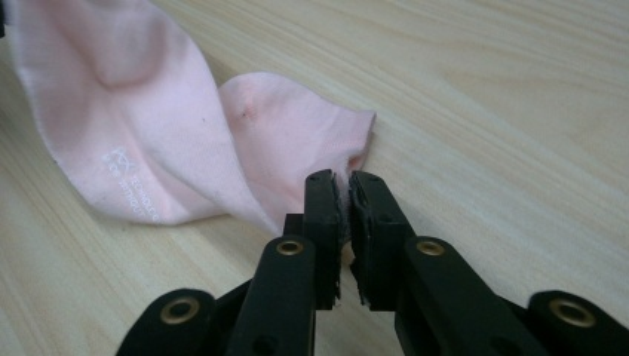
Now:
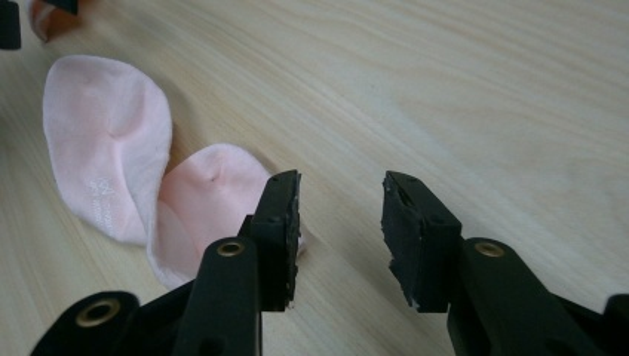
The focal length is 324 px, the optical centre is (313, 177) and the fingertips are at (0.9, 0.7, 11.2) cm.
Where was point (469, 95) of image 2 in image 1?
[516, 66]
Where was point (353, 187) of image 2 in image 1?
[409, 161]
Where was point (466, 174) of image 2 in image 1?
[528, 142]
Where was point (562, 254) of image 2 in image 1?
out of view
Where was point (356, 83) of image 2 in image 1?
[395, 57]
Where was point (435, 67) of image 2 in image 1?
[476, 40]
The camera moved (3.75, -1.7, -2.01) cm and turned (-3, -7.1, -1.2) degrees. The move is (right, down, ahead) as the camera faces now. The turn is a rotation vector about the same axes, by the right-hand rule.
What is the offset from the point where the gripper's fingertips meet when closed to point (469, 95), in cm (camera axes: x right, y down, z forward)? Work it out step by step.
In image 1: (516, 66)
Lens distortion: small
With the camera's turn undone = (516, 66) rotated by (3, 7.1, 1.2) degrees = (585, 40)
Disparity in x = 585 - 469 = 116 px
Pixels from centre = 585 - 313 = 272 px
Depth = (focal length * move right - pixels from centre * move ahead) / disparity = (324 * 3.75 - 272 * (-2.01)) / 116 = (1215 - (-546.72)) / 116 = 1761.72 / 116 = 15.2 cm
Right of the camera = (x - centre x) * depth / focal length = (469 - 313) * 15.2 / 324 = 7.3 cm
Down from the camera = (y - centre y) * depth / focal length = (95 - 177) * 15.2 / 324 = -3.8 cm
Offset = (right, down, depth) - fingertips = (7.3, -3.8, 15.2) - (0.9, 0.7, 11.2) = (6.4, -4.5, 4.0) cm
If I closed now, would that point be between the fingertips? no
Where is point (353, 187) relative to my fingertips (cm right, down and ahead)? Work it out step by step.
In image 1: (409, 161)
Lens distortion: small
With the camera's turn undone = (409, 161) rotated by (3, 7.1, 1.2) degrees = (456, 145)
Disparity in x = 456 - 353 = 103 px
Pixels from centre = 456 - 313 = 143 px
Depth = (focal length * move right - pixels from centre * move ahead) / disparity = (324 * 3.75 - 143 * (-2.01)) / 103 = (1215 - (-287.43)) / 103 = 1502.43 / 103 = 14.6 cm
Right of the camera = (x - centre x) * depth / focal length = (353 - 313) * 14.6 / 324 = 1.8 cm
Down from the camera = (y - centre y) * depth / focal length = (187 - 177) * 14.6 / 324 = 0.5 cm
Offset = (right, down, depth) - fingertips = (1.8, 0.5, 14.6) - (0.9, 0.7, 11.2) = (0.9, -0.2, 3.4) cm
If I closed now, would that point be between the fingertips? no
